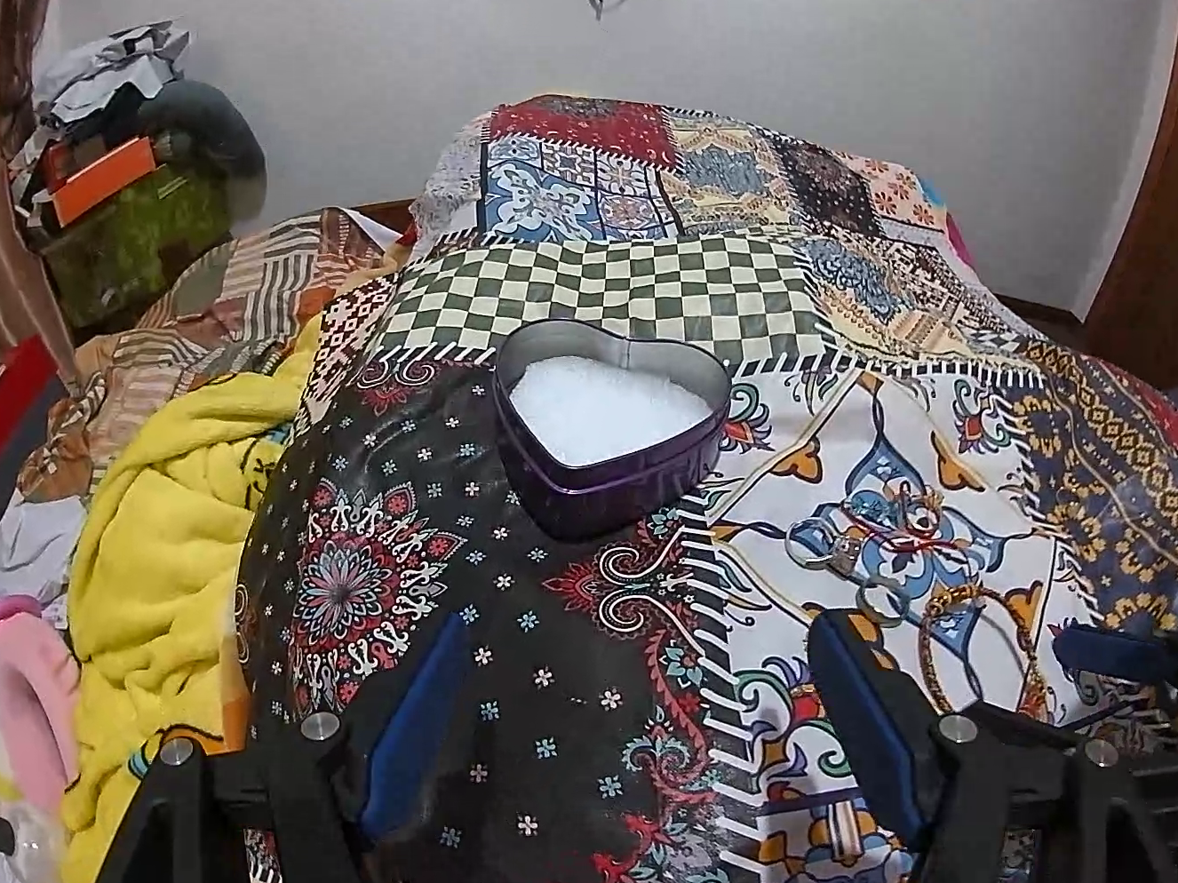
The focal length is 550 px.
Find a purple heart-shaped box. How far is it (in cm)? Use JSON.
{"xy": [583, 502], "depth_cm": 18.6}
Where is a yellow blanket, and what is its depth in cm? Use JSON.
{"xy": [169, 518], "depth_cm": 23.6}
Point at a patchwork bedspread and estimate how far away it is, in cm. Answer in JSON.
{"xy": [691, 879], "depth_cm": 11.2}
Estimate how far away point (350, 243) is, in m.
0.75
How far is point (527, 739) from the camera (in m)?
0.14
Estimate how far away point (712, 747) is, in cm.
13.9
